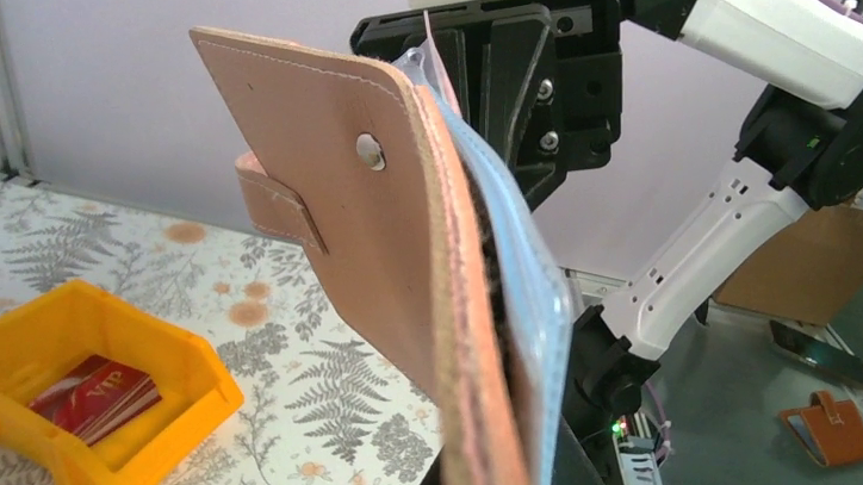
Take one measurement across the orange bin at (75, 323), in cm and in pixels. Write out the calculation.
Real size ≈ 18.6 cm
Edges: (19, 308), (174, 468)
Size in pixels = sqrt((174 - 19)^2 + (468 - 308)^2) = 223 px
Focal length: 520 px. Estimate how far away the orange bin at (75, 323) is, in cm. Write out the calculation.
Depth = focal length * real size / size in pixels = 520 * 18.6 / 223 = 43.4 cm
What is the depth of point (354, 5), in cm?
62.3
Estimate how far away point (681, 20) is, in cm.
28.4
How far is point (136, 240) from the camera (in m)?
0.626
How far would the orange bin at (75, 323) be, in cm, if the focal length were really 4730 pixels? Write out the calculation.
Depth = focal length * real size / size in pixels = 4730 * 18.6 / 223 = 394.5 cm
